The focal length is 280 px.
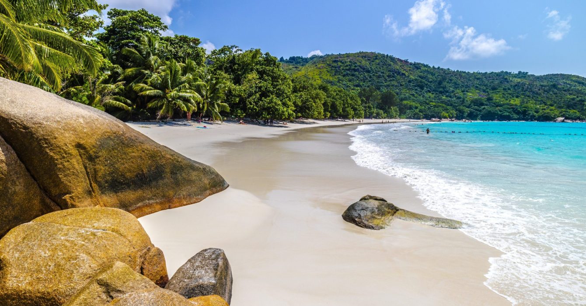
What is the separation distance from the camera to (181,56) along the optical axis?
1412 inches

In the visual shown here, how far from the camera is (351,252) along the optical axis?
190 inches

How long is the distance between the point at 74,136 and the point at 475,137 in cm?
4517

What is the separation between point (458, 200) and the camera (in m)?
7.90

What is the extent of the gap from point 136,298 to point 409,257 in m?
4.12

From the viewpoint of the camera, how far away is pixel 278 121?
53156 millimetres

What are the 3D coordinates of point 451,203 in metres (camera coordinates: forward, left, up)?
(7.68, -4.32, -1.37)

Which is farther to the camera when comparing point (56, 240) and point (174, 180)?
point (174, 180)

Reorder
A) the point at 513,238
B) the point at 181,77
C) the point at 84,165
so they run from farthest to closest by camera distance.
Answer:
the point at 181,77
the point at 513,238
the point at 84,165

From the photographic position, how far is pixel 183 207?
6.04m

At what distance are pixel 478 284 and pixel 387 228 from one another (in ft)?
6.39

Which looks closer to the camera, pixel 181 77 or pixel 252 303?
pixel 252 303

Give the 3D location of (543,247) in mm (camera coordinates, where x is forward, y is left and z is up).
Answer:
(5238, -4644, -1753)

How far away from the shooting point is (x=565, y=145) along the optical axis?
2845 cm

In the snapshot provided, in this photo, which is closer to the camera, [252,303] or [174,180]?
[252,303]

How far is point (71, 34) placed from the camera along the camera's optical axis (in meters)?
20.0

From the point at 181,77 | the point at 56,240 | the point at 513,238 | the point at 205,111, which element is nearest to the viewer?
the point at 56,240

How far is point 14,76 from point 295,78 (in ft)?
193

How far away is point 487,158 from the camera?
54.6 ft

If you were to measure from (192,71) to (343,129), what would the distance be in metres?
24.0

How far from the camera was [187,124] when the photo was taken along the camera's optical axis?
1255 inches

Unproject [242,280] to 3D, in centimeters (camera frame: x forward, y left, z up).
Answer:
(381, 68, -172)

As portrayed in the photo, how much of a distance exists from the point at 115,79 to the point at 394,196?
99.9 feet
